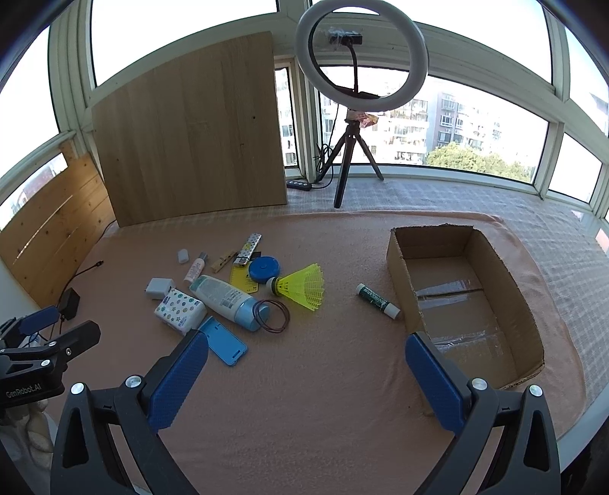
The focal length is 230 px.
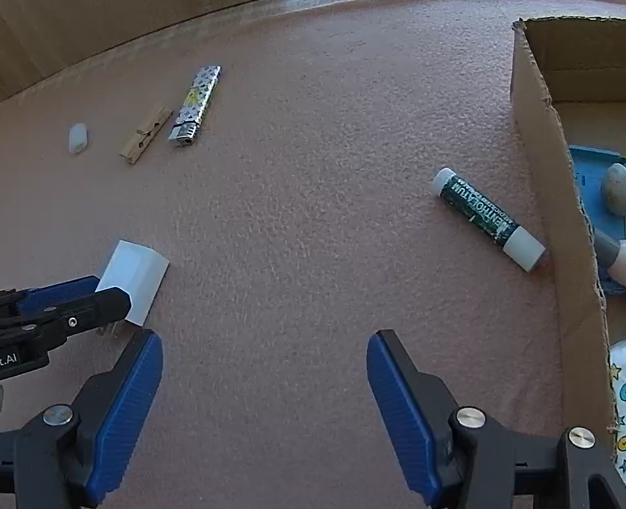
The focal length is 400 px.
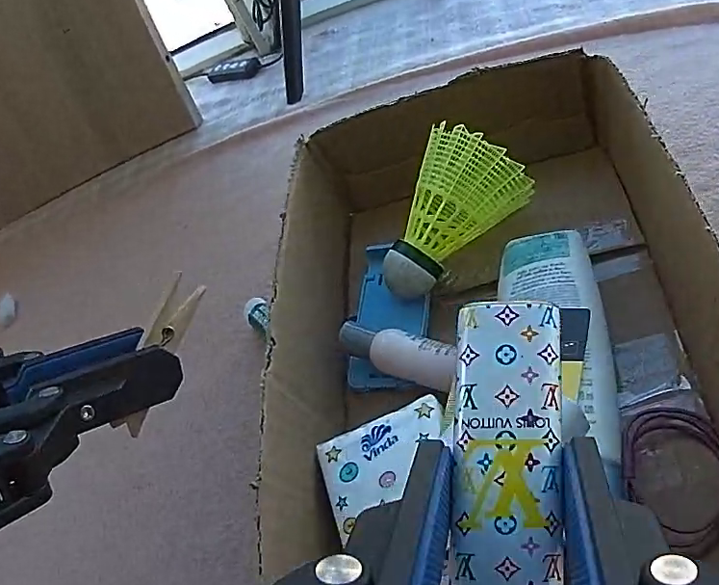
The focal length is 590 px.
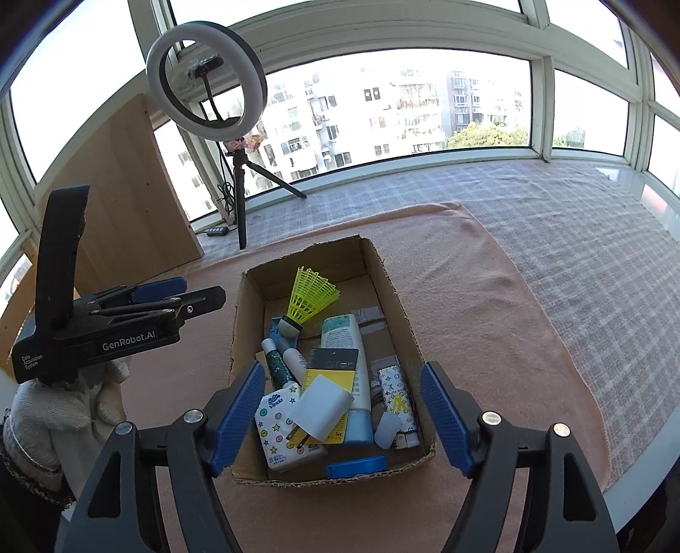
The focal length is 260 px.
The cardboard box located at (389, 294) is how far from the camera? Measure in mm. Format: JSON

{"value_mm": 270}

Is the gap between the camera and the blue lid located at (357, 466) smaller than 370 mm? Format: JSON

{"value": true}

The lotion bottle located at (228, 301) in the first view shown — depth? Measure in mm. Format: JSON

{"value_mm": 308}

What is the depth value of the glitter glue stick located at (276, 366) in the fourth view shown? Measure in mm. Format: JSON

{"value_mm": 269}

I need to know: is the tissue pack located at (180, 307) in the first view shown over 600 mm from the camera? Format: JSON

{"value": false}

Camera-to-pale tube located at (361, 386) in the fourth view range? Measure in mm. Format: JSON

{"value_mm": 224}

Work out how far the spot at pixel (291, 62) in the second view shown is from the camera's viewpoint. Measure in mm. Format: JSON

{"value_mm": 295}

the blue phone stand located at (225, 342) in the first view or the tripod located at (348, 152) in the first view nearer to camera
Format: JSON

{"value": "blue phone stand"}

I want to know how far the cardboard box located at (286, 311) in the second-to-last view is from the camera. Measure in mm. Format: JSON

{"value_mm": 257}

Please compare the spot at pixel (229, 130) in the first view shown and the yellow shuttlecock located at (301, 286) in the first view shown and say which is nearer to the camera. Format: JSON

{"value": "yellow shuttlecock located at (301, 286) in the first view shown"}

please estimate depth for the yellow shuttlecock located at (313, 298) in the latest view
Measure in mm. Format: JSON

{"value_mm": 290}

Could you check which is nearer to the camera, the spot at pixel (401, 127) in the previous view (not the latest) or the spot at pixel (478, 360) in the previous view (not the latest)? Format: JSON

{"value": "spot at pixel (478, 360) in the previous view (not the latest)"}

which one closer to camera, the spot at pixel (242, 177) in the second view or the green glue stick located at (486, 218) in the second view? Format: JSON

{"value": "green glue stick located at (486, 218) in the second view"}

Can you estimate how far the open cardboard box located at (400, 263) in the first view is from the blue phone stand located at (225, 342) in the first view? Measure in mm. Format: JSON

{"value_mm": 254}

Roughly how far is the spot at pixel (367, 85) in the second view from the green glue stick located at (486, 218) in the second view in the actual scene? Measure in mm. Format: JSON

{"value_mm": 134}

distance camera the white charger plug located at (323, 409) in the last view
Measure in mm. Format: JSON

{"value_mm": 190}

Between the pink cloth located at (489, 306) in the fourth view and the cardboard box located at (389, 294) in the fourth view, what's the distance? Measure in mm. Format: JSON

{"value_mm": 131}

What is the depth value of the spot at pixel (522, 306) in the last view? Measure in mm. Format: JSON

{"value_mm": 269}

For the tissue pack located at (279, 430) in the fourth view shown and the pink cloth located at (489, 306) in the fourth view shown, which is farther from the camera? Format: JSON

{"value": "pink cloth"}

